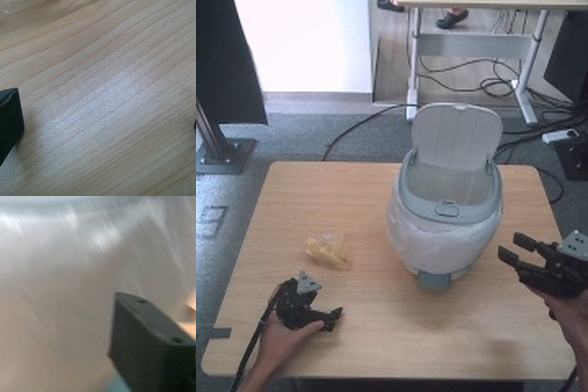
Given the point at x=140, y=387 and the bagged bin at x=44, y=272, return the one closer to the camera.
the point at x=140, y=387
I want to know how far the point at x=140, y=387 is from the bagged bin at x=44, y=272.
6.9 cm
Between the point at x=189, y=234 and the point at x=25, y=216, which is nearer the lens?
the point at x=25, y=216
what's the real distance the point at x=127, y=281 to the point at x=22, y=271
5.9 cm
For this image, determine the depth of the point at x=22, y=271.
12.9 cm
I need to know: is the point at x=127, y=281 over 40 cm from the camera? Write 1 for yes and 0 for no.
0
What's the camera's distance to the point at x=163, y=216?
16.6 cm
